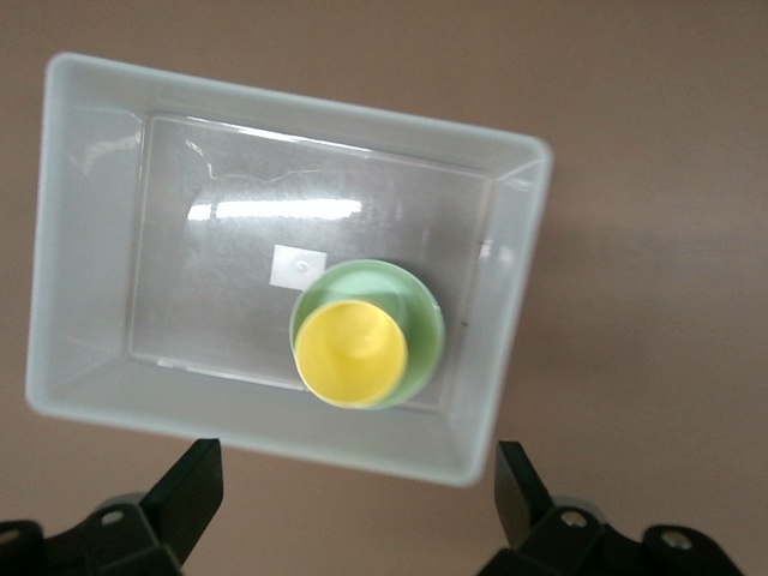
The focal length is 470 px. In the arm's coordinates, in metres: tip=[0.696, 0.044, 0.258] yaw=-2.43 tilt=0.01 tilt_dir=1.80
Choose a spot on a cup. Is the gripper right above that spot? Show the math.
Cup: pixel (366, 323)
Spot straight below the gripper: (374, 359)
Offset right in the image ~ -0.005 m
Offset up in the image ~ 0.025 m
Image right, in the arm's axes = (cos(yaw), sin(yaw)) = (cos(-2.43), sin(-2.43)) = (-0.757, -0.653)
Image up, in the arm's axes = (-sin(yaw), cos(yaw)) = (0.653, -0.757)
Move = offset right * image right + offset up * image up = -0.005 * (-0.757, -0.653) + 0.025 * (0.653, -0.757) = (0.020, -0.016) m
Goal = tip + move = (0.696, 0.044) + (0.020, -0.016) = (0.716, 0.028) m
Length of the move = sqrt(0.020**2 + (-0.016)**2) = 0.026 m
Lined up (within 0.02 m)? 0.026 >= 0.02, so no
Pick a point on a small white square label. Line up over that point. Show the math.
Small white square label: pixel (297, 267)
Spot straight below the gripper: (374, 359)
Offset right in the image ~ -0.069 m
Offset up in the image ~ 0.062 m
Image right, in the arm's axes = (cos(yaw), sin(yaw)) = (cos(-2.43), sin(-2.43)) = (-0.757, -0.653)
Image up, in the arm's axes = (-sin(yaw), cos(yaw)) = (0.653, -0.757)
Move = offset right * image right + offset up * image up = -0.069 * (-0.757, -0.653) + 0.062 * (0.653, -0.757) = (0.093, -0.002) m
Goal = tip + move = (0.696, 0.044) + (0.093, -0.002) = (0.789, 0.042) m
Length of the move = sqrt(0.093**2 + (-0.002)**2) = 0.093 m
Lined up already (within 0.02 m)? 0.093 >= 0.02, so no
